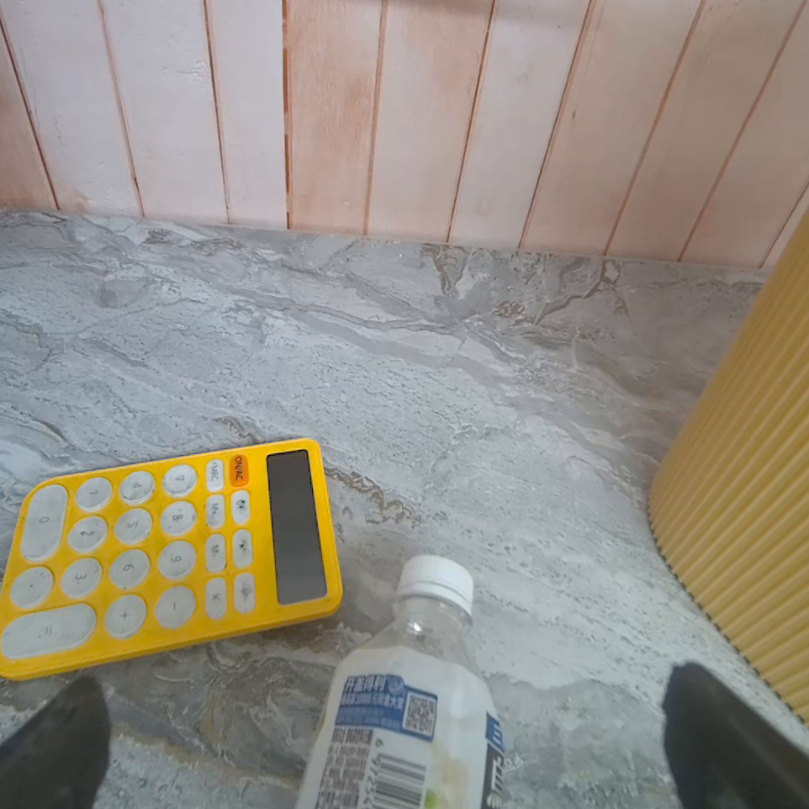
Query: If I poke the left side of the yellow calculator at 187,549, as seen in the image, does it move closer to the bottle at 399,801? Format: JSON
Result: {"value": "yes"}
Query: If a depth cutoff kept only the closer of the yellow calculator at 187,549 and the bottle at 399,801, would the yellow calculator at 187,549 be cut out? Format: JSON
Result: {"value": "yes"}
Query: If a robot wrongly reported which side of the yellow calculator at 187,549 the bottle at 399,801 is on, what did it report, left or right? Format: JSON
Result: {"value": "left"}
